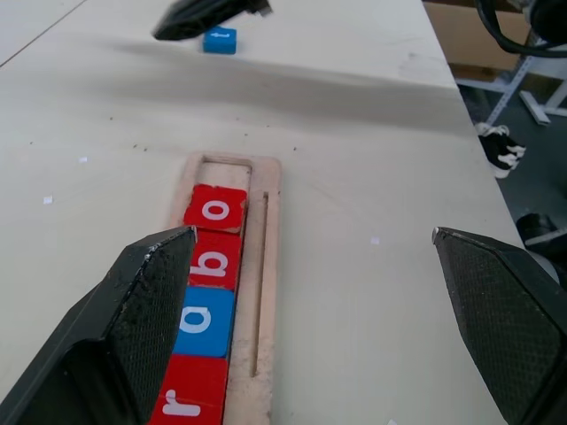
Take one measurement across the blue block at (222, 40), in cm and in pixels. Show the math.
Real size ≈ 3.2 cm
Opposite edges: (202, 40), (236, 40)
Size in the image = 236 − 202 = 34 px
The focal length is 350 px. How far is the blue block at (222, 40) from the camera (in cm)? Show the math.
Depth = focal length × real size ÷ size in the image = 350 × 3.2 ÷ 34 = 32.9 cm
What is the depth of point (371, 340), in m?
0.16
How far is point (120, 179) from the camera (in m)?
0.21
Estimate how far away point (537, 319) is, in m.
0.06
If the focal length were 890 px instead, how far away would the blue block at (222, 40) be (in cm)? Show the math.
Depth = focal length × real size ÷ size in the image = 890 × 3.2 ÷ 34 = 83.8 cm
